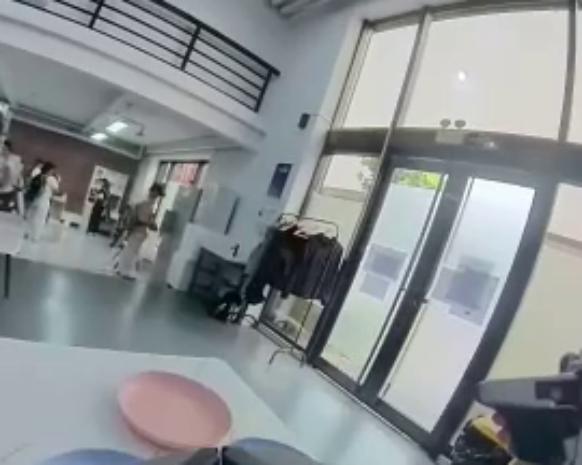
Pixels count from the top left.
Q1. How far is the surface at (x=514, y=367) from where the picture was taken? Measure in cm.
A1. 225.3 cm.

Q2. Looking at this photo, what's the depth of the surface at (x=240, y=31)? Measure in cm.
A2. 458.4 cm.

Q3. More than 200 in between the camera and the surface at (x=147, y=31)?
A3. No.

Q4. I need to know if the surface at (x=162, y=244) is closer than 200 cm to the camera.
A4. No.

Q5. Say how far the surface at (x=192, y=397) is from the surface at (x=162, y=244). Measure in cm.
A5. 491.0 cm.

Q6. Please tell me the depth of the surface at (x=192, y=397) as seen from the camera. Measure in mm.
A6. 669 mm.

